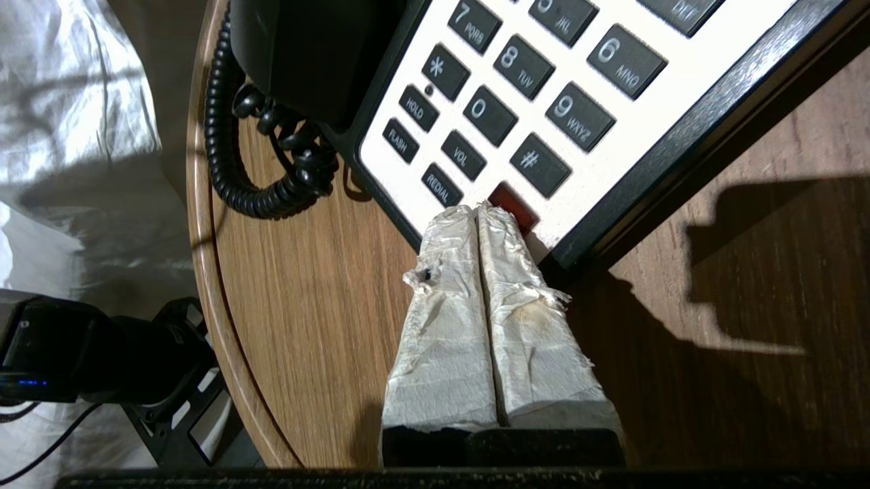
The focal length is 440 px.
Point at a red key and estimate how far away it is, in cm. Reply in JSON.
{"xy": [514, 205], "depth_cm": 12.1}
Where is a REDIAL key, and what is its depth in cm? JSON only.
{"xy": [442, 185], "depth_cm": 13.5}
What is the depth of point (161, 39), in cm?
41.2
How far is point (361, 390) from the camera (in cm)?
21.3
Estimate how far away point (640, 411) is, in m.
0.14
